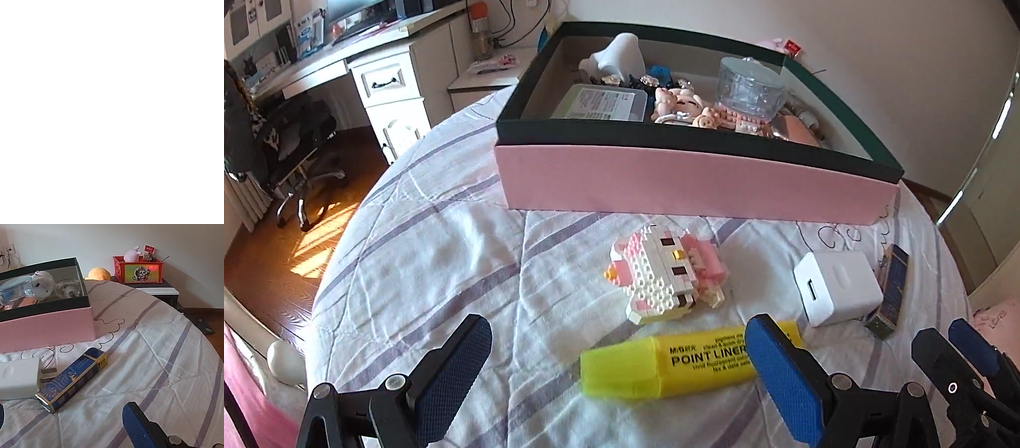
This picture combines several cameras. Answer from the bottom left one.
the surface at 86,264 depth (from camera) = 127 centimetres
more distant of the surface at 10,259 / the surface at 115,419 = the surface at 10,259
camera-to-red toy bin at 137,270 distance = 116 centimetres
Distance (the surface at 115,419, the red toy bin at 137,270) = 116 centimetres
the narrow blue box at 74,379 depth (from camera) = 15 centimetres
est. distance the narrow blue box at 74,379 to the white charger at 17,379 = 5 centimetres
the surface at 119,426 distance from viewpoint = 13 centimetres
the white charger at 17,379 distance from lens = 14 centimetres
